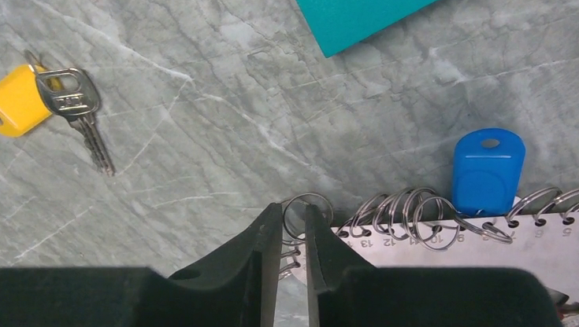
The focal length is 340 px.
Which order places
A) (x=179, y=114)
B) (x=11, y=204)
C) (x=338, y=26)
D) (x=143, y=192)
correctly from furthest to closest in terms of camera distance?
(x=11, y=204) > (x=143, y=192) > (x=179, y=114) > (x=338, y=26)

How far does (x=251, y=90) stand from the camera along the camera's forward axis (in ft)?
0.46

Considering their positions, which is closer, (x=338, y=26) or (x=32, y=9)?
(x=338, y=26)

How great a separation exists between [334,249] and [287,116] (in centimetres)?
6.8

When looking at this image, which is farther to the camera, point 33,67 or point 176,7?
point 33,67

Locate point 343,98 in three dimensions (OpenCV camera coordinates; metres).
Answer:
(0.021, -0.025, 0.133)

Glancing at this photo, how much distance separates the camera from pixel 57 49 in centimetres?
14.9

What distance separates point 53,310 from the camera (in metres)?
0.03

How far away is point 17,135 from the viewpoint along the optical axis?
6.74 inches

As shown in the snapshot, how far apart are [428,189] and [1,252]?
0.27 m

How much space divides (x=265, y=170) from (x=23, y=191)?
14.4 centimetres

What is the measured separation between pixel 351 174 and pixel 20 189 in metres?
0.18

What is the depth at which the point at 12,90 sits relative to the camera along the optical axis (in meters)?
0.16

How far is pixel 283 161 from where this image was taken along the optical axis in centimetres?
15.2

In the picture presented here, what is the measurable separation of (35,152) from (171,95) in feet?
0.30

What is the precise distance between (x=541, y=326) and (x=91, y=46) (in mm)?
168

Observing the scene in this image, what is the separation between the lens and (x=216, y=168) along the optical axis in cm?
16.1

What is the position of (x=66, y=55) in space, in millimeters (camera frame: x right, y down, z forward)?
(-95, -46, 149)

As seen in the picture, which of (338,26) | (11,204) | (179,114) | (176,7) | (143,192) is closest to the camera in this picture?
(338,26)

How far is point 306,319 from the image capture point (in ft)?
0.66

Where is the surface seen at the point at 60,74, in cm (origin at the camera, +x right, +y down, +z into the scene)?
(-9.8, -3.8, 15.0)

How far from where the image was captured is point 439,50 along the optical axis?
11.7 centimetres

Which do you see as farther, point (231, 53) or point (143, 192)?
point (143, 192)
